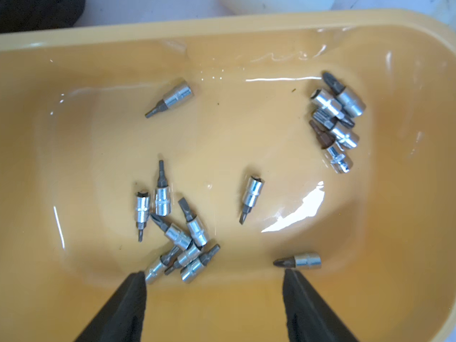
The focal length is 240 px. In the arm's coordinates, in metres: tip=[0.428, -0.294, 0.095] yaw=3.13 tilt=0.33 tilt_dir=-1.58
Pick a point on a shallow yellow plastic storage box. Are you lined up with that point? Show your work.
Shallow yellow plastic storage box: pixel (36, 148)
Spot straight below the gripper: (214, 210)
Gap right in the image ≈ -0.114 m
Gap up in the image ≈ 0.043 m
Image right, in the arm's axes = (cos(yaw), sin(yaw)) = (cos(3.13), sin(3.13)) = (-1.000, 0.012)
Image up, in the arm's axes = (-sin(yaw), cos(yaw)) = (-0.012, -1.000)
Move = gap right × image right + gap up × image up = -0.114 × (-1.000, 0.012) + 0.043 × (-0.012, -1.000) = (0.113, -0.044) m
Goal = tip + move = (0.428, -0.294) + (0.113, -0.044) = (0.541, -0.338) m
Distance to move = √(0.113² + (-0.044)²) = 0.121 m
Lined up (within 0.02 m)? 0.121 ≥ 0.02, so no
